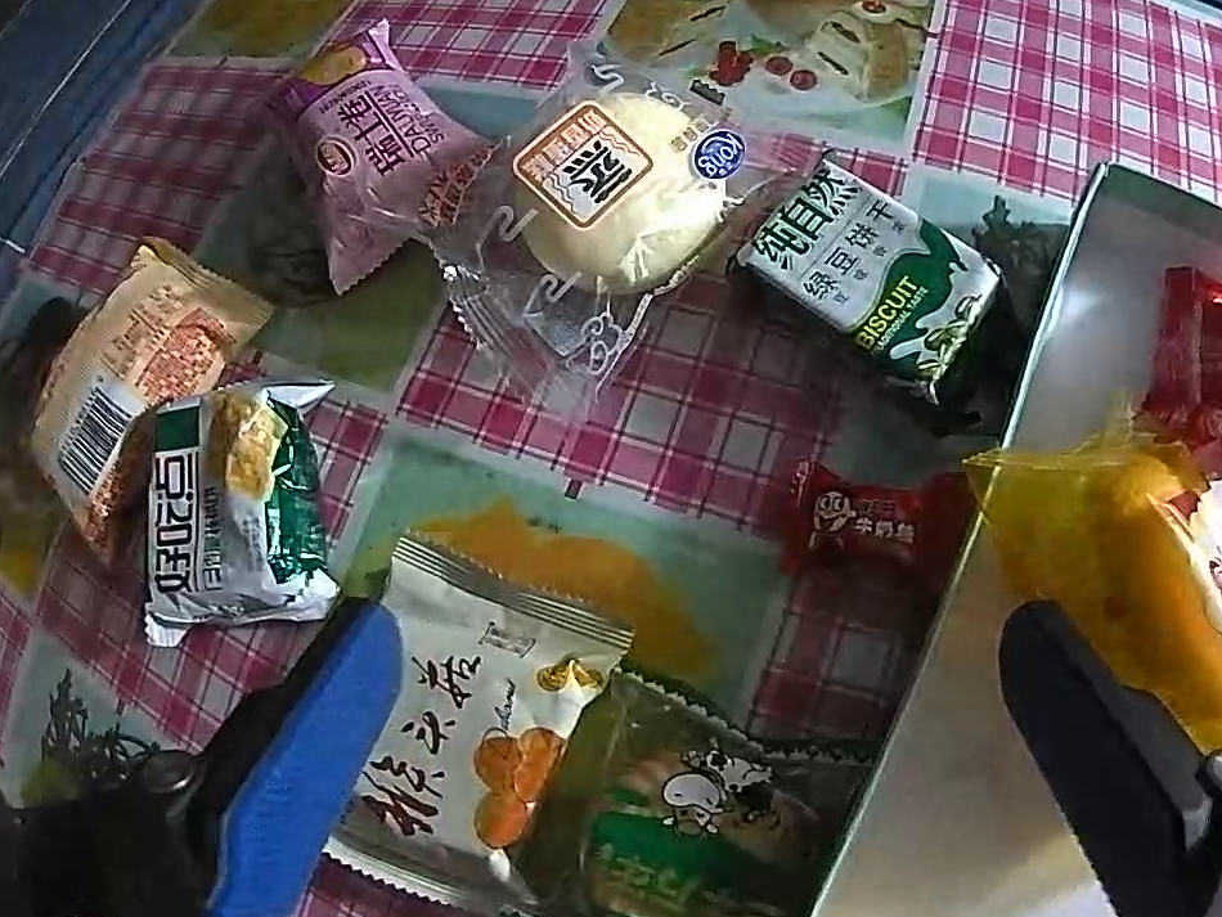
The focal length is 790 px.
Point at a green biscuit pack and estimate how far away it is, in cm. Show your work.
Position in the image: (880, 292)
Opposite edges: (784, 204), (979, 347)
Span in pixels = √((979 - 784)² + (347 - 204)²) = 242 px
Physical span ≈ 6.3 cm
Distance from the camera = focal length · physical span / span in pixels = 790 · 6.3 / 242 = 20.6 cm
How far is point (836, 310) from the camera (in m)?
0.192
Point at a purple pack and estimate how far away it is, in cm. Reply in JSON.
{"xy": [365, 151], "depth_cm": 22.0}
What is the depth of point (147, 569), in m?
0.184
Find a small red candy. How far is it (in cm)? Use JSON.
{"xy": [874, 524], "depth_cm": 17.9}
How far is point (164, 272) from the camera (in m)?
0.218
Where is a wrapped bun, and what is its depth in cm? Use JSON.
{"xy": [610, 202], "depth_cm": 19.6}
